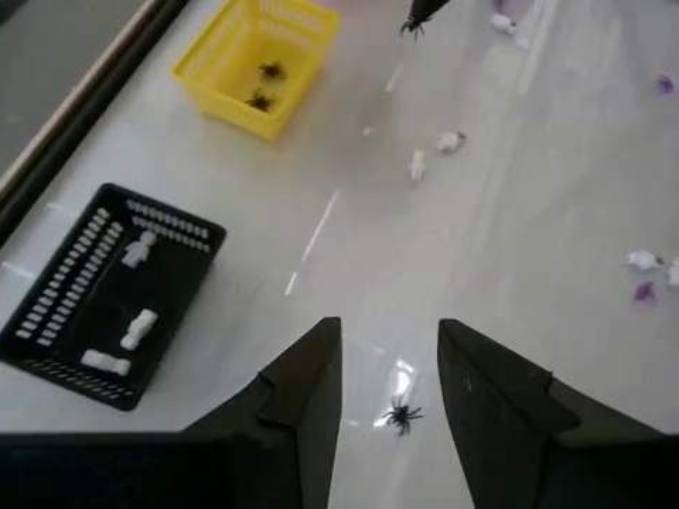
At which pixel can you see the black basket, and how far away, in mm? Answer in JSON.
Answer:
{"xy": [106, 293], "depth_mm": 396}

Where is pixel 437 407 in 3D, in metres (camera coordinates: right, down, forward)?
(0.086, 0.134, 0.395)

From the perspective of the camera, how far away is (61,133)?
1.468 ft

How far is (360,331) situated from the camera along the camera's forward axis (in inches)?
16.23

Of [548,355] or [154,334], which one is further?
[548,355]

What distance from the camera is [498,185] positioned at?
48.3 cm

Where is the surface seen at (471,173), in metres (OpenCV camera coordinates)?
(0.141, -0.087, 0.486)

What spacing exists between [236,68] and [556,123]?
0.366m

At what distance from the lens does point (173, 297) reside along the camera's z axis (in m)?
0.400

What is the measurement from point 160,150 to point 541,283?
1.313 ft

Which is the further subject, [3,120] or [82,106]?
[3,120]

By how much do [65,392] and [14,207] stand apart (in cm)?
17.4

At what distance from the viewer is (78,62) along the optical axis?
1461 millimetres

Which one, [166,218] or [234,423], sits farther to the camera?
[166,218]

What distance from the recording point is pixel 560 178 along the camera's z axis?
49.4 centimetres

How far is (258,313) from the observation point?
1.343 feet

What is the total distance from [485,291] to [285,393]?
1.309 ft

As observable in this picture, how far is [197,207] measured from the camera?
44.1cm
